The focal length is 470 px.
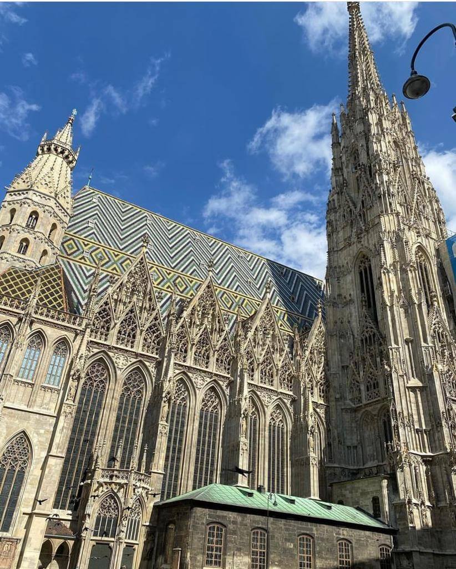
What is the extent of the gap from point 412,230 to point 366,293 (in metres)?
5.84

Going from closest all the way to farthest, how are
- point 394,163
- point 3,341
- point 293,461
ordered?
point 3,341 → point 293,461 → point 394,163

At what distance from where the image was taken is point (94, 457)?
69.9 ft

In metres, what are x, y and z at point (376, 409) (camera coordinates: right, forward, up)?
(9.43, 30.05, -7.95)

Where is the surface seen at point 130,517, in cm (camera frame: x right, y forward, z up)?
(-420, 2030, -999)

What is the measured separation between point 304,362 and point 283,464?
669cm

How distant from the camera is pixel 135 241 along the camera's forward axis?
3466 centimetres

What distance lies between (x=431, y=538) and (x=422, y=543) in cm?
72

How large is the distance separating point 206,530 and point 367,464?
1401 cm

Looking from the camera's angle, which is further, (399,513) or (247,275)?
(247,275)

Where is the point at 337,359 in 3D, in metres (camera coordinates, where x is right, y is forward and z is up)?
(7.75, 33.59, -5.34)

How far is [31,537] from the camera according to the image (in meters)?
18.9

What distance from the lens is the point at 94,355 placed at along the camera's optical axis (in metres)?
24.4

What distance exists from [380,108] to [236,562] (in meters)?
37.8

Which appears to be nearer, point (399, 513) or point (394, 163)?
point (399, 513)

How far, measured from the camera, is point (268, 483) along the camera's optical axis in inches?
1067

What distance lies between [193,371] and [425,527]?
14.6 meters

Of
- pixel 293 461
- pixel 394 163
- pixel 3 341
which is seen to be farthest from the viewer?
pixel 394 163

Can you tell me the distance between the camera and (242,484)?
2441 cm

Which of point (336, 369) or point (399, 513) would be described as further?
point (336, 369)

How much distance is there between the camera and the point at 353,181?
40719mm

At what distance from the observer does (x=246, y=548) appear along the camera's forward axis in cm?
1955

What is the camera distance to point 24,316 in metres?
22.5
